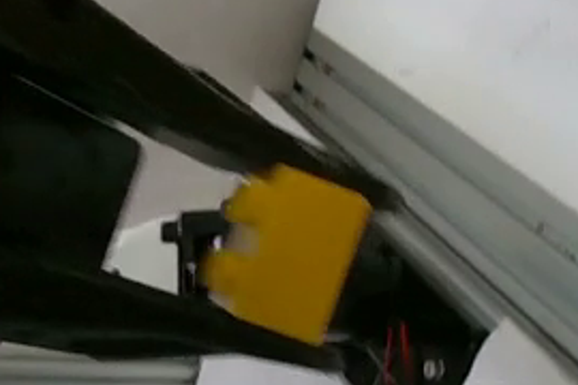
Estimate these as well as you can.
**4.5 cm wide hole, the yellow lego at (281, 270) pass or not
Write 1 for yes and 0 for no.**
1

